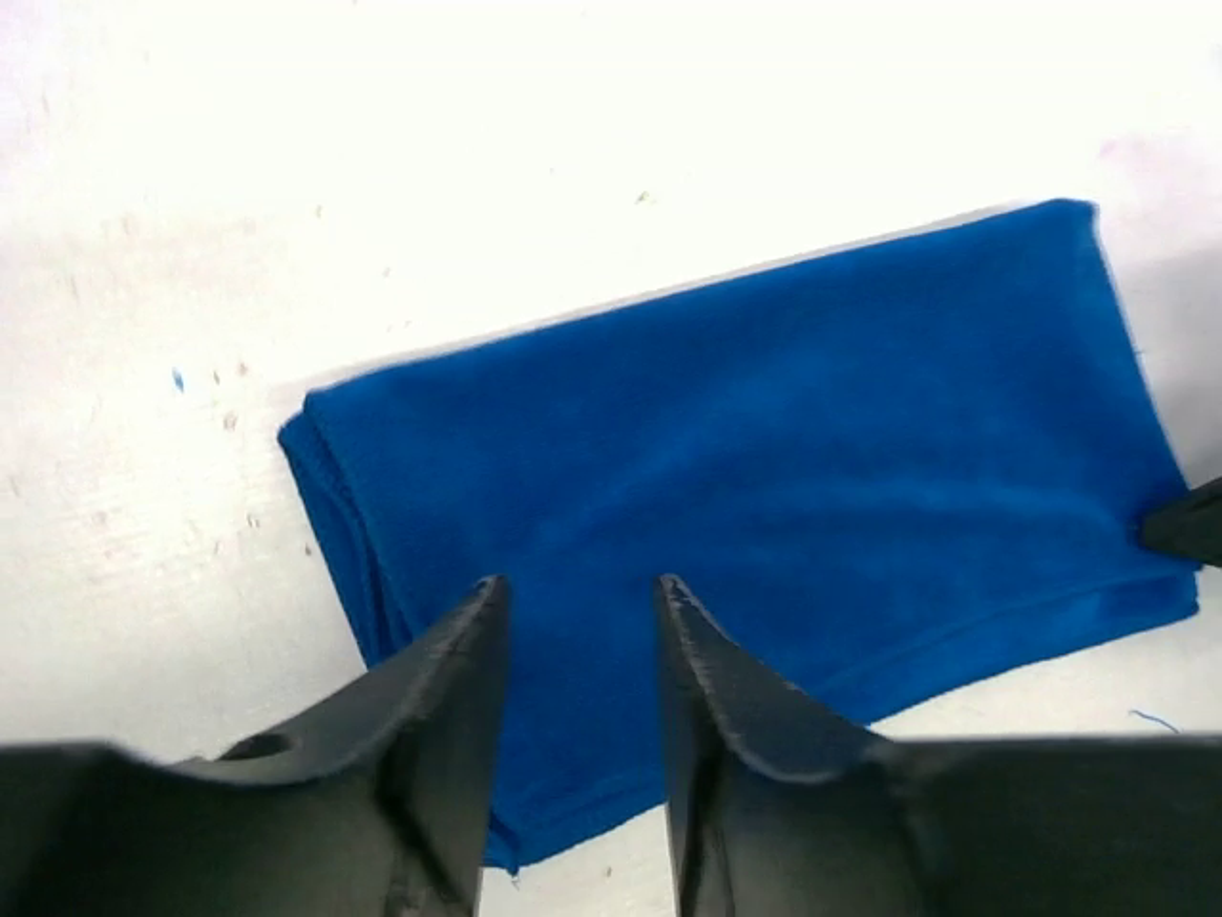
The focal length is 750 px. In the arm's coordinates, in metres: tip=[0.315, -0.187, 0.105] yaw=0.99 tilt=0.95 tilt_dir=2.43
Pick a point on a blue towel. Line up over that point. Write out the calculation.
Blue towel: pixel (892, 453)
Going straight down, the gripper lands at: (543, 567)
Error right in the picture ≈ 0.121 m
Error up in the picture ≈ 0.039 m
Picture right, in the arm's axes = (cos(yaw), sin(yaw)) = (cos(0.99), sin(0.99)) = (0.549, 0.836)
Picture up, in the arm's axes = (-sin(yaw), cos(yaw)) = (-0.836, 0.549)
Move = error right · picture right + error up · picture up = 0.121 · (0.549, 0.836) + 0.039 · (-0.836, 0.549) = (0.034, 0.123) m
Goal = tip + move = (0.315, -0.187) + (0.034, 0.123) = (0.349, -0.064) m
Length of the move = √(0.034² + 0.123²) = 0.128 m
Lined up already (within 0.02 m)? 0.128 ≥ 0.02, so no
